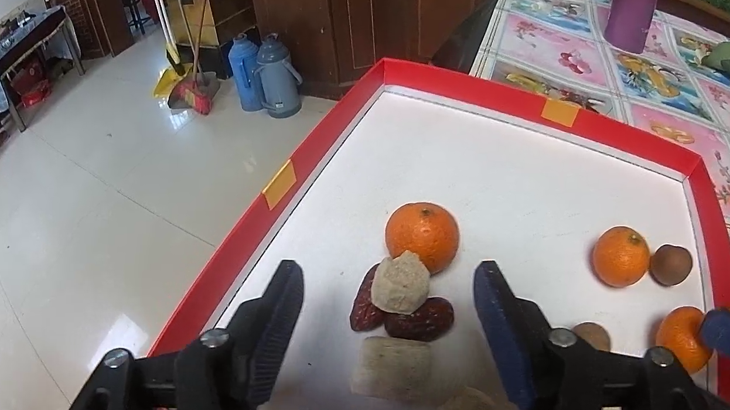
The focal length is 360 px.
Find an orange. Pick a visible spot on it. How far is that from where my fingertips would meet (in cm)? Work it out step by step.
Where the fingertips would meet: pixel (388, 267), depth ≈ 13.1 cm
Orange: pixel (420, 227), depth ≈ 14.9 cm
Forward = object depth - fingertip depth = 14.9 - 13.1 = 1.8 cm
Right of the fingertips ≈ 1.3 cm
Down from the fingertips ≈ -1.2 cm
Straight-line distance = √(forward² + right² + down²) = √(1.8² + 1.3² + (-1.2)²) = 2.5 cm
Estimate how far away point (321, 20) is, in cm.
139.9
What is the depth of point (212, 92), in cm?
177.3
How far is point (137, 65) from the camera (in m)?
2.27
